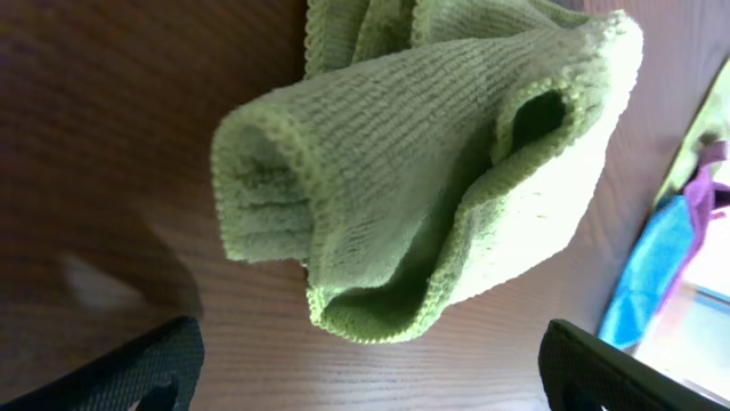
Input: Tell me the gap between the fingertips and the cloth seen at (406, 169).
[A] 0.012 metres
[B] 0.024 metres
[C] 0.048 metres
[D] 0.006 metres
Output: C
